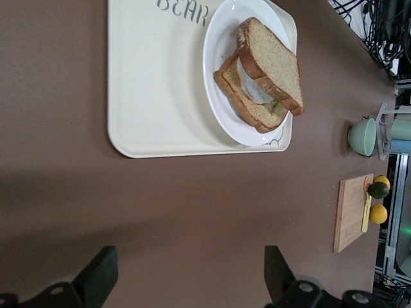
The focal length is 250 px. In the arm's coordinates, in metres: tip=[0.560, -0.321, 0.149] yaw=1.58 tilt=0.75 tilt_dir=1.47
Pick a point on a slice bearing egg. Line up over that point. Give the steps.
Slice bearing egg: at (252, 110)
Going straight down, the gripper lands at: (106, 198)
Gap right in the picture ≈ 0.226 m
Gap up in the picture ≈ 0.096 m
Picture right, in the arm's axes = (cos(yaw), sin(yaw)) = (cos(1.58), sin(1.58)) = (-0.009, 1.000)
Picture up, in the arm's axes = (-sin(yaw), cos(yaw)) = (-1.000, -0.009)
Move = gap right × picture right + gap up × picture up = 0.226 × (-0.009, 1.000) + 0.096 × (-1.000, -0.009) = (-0.098, 0.225) m
Target = tip + move = (0.560, -0.321) + (-0.098, 0.225) = (0.462, -0.096) m
Distance to move = √((-0.098)² + 0.225²) = 0.245 m
Already lined up (within 0.02 m)? 0.245 ≥ 0.02, so no
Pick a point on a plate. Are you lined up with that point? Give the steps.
Plate: at (217, 61)
Going straight down, the gripper lands at: (106, 198)
Gap right in the picture ≈ 0.180 m
Gap up in the picture ≈ 0.168 m
Picture right, in the arm's axes = (cos(yaw), sin(yaw)) = (cos(1.58), sin(1.58)) = (-0.009, 1.000)
Picture up, in the arm's axes = (-sin(yaw), cos(yaw)) = (-1.000, -0.009)
Move = gap right × picture right + gap up × picture up = 0.180 × (-0.009, 1.000) + 0.168 × (-1.000, -0.009) = (-0.170, 0.178) m
Target = tip + move = (0.560, -0.321) + (-0.170, 0.178) = (0.390, -0.143) m
Distance to move = √((-0.170)² + 0.178²) = 0.246 m
Lined up (within 0.02 m)? 0.246 ≥ 0.02, so no
